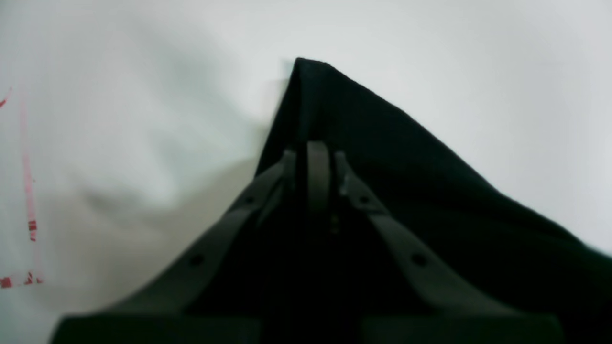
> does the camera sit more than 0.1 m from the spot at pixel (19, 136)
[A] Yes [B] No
[A]
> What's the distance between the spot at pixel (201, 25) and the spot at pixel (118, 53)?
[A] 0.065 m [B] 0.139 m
[A]
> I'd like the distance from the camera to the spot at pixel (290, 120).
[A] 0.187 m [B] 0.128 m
[B]
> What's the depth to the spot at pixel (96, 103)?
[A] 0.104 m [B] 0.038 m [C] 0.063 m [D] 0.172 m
[D]
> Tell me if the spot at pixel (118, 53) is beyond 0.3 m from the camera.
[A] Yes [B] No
[B]
